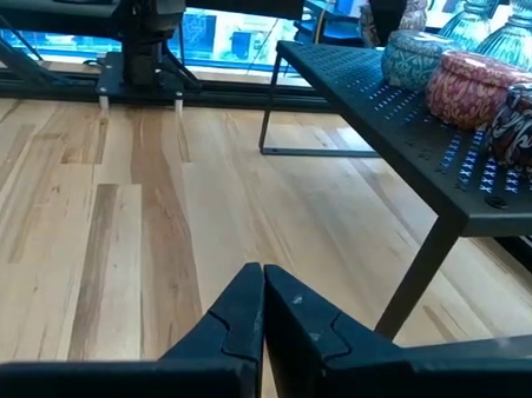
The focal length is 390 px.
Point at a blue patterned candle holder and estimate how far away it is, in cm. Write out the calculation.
Location: (414, 51)
Edges: (411, 90), (426, 33)
Span in the image = sqrt((426 - 411)**2 + (90 - 33)**2) = 59 px
Actual span ~ 4.8 cm
Distance = focal length * actual span / span in the image = 390 * 4.8 / 59 = 31.7 cm
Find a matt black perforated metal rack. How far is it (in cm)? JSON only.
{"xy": [487, 201], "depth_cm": 18.3}
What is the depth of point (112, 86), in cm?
55.8
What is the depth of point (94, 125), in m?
0.502
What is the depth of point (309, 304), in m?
0.079
